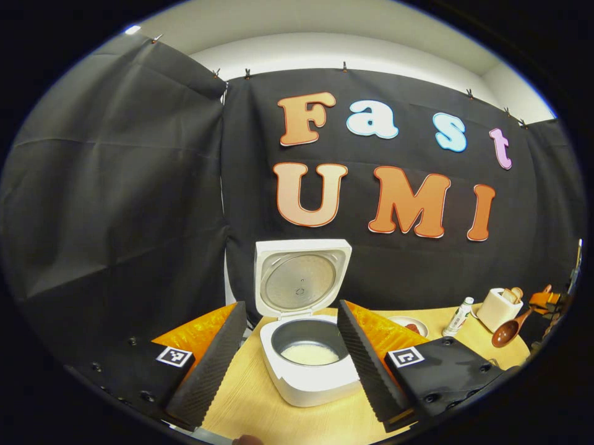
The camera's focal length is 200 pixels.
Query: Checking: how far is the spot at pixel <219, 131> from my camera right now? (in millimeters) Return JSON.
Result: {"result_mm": 948}
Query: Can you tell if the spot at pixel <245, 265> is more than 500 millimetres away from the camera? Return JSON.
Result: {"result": true}
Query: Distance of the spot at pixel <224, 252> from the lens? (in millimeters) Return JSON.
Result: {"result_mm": 1019}
